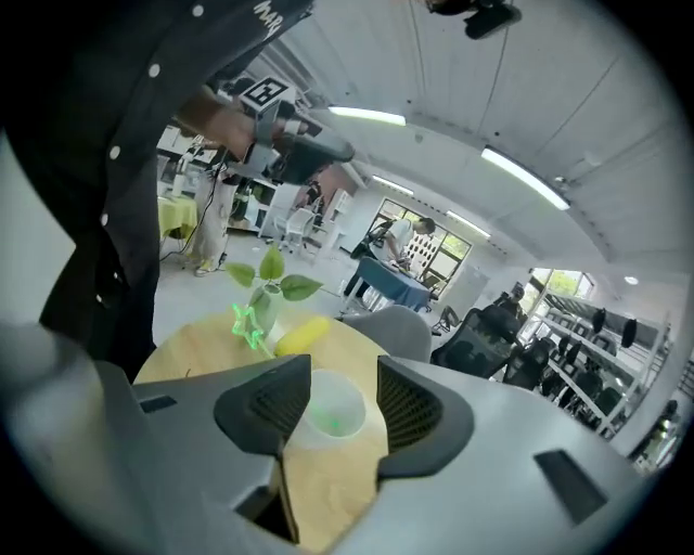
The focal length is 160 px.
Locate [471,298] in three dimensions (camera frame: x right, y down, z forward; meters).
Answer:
(3.894, 0.730, 4.381)

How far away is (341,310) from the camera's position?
2.331 m

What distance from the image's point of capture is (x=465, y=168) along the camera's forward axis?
2.098 metres

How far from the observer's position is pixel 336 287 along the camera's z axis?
2992mm

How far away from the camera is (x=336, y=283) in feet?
10.436

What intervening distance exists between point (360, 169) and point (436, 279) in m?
4.109

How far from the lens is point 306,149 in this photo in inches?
7.71

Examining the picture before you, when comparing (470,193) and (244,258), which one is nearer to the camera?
(244,258)

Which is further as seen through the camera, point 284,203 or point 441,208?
point 441,208

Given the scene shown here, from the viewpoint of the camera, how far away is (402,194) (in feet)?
17.092

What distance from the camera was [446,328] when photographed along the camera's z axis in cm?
238.7

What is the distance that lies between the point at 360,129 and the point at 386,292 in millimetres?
3368

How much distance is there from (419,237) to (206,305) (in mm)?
5876

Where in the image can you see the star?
[251,324]

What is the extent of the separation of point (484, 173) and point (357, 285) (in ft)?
8.887

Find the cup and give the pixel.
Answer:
(328, 417)

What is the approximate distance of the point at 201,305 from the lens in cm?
118.0

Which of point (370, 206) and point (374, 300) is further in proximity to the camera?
point (370, 206)

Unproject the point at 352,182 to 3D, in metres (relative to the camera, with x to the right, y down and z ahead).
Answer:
(0.217, -3.206, 5.210)
